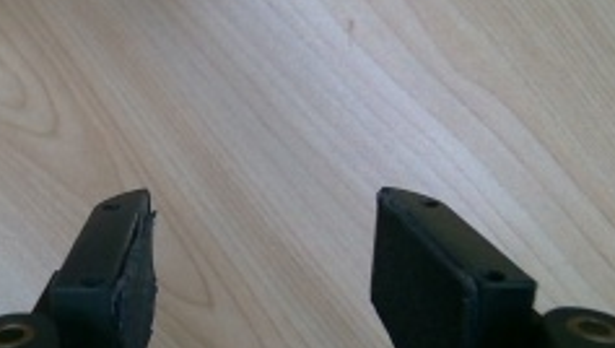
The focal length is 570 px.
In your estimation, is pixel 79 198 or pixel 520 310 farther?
pixel 79 198

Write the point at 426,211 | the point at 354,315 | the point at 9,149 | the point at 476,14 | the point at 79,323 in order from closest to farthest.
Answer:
1. the point at 79,323
2. the point at 426,211
3. the point at 9,149
4. the point at 354,315
5. the point at 476,14

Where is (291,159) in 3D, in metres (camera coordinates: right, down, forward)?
(-0.006, -0.005, 0.198)

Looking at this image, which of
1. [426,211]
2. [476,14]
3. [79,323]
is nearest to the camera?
[79,323]

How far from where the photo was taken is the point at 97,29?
0.603ft

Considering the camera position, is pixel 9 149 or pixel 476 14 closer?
pixel 9 149

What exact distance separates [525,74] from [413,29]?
0.046 m

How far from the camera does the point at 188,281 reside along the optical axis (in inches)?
7.26

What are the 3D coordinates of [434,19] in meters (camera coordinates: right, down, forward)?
(0.045, -0.056, 0.218)

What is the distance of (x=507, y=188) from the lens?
0.219m

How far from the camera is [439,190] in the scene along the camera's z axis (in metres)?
0.212

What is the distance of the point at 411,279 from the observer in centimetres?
9.1

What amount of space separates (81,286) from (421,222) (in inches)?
2.06

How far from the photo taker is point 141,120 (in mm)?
185

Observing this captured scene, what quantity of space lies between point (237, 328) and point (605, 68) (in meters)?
0.170

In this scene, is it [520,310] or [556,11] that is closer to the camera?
[520,310]

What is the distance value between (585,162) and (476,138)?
0.144 feet

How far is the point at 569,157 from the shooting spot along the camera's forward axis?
22.7cm

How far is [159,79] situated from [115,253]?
0.121 m

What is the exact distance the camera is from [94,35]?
0.183 metres

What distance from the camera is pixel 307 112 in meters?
0.201

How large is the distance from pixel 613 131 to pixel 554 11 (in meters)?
0.050

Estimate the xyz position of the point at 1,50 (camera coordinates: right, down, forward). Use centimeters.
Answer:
(-10.1, -4.1, 17.4)
